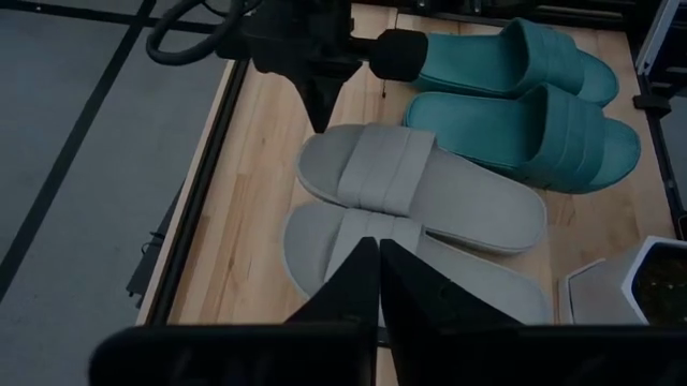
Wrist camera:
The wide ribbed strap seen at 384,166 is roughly seven centimetres across.
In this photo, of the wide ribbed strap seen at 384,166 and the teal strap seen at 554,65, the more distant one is the teal strap.
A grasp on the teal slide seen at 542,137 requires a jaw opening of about ten centimetres.
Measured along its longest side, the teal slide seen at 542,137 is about twenty-three centimetres.
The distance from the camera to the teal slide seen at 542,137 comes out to thirty-six centimetres.
